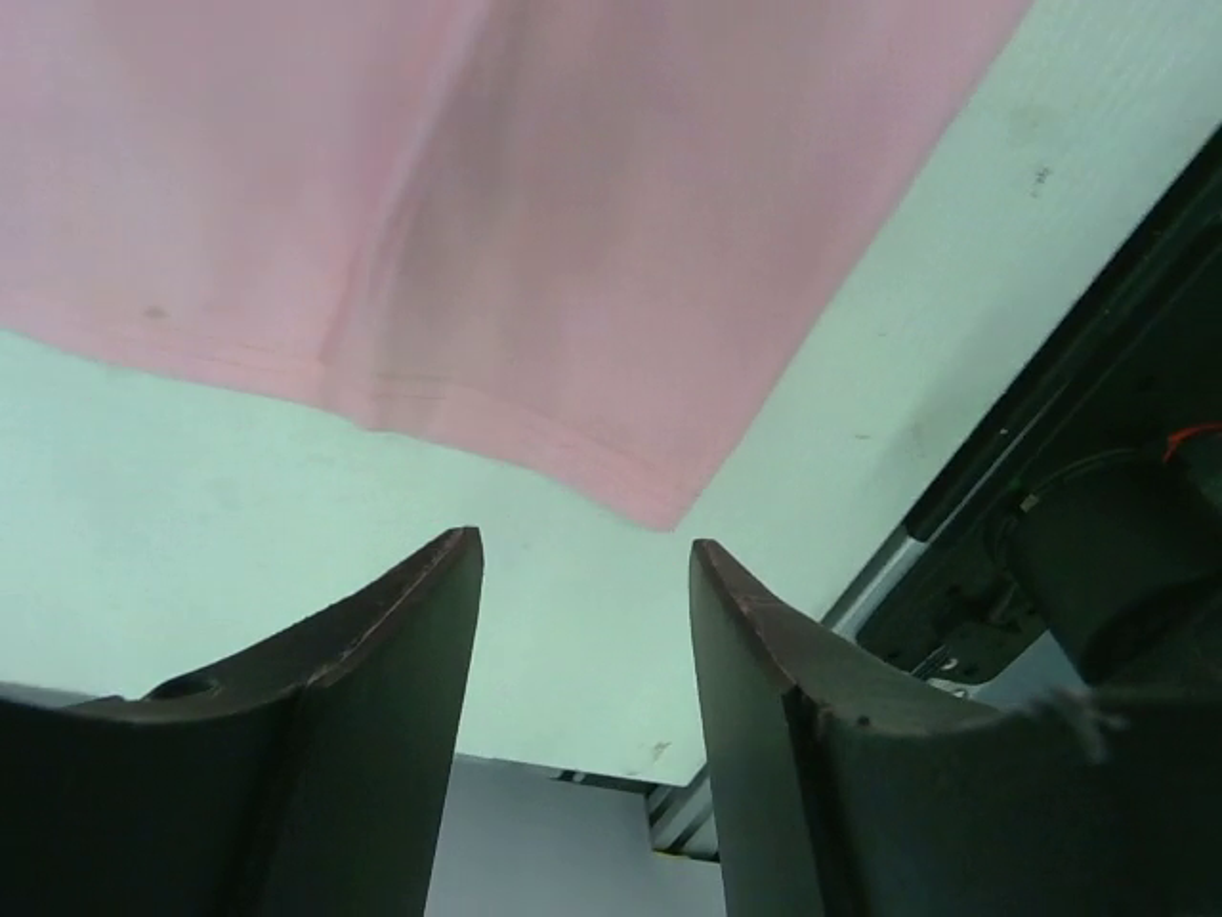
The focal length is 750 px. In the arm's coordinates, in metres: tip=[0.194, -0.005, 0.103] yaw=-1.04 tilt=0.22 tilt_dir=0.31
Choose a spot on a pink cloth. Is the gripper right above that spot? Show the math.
Pink cloth: at (537, 234)
Spot straight below the gripper: (579, 330)
Gap right in the picture ≈ -0.011 m
Gap up in the picture ≈ 0.030 m
Picture right, in the arm's axes = (cos(yaw), sin(yaw)) = (cos(-1.04), sin(-1.04)) = (0.506, -0.862)
Picture up, in the arm's axes = (-sin(yaw), cos(yaw)) = (0.862, 0.506)
Move = gap right × picture right + gap up × picture up = -0.011 × (0.506, -0.862) + 0.030 × (0.862, 0.506) = (0.020, 0.025) m
Goal = tip + move = (0.194, -0.005) + (0.020, 0.025) = (0.214, 0.020) m
Length of the move = √(0.020² + 0.025²) = 0.032 m
Lined up (within 0.02 m)? 0.032 ≥ 0.02, so no
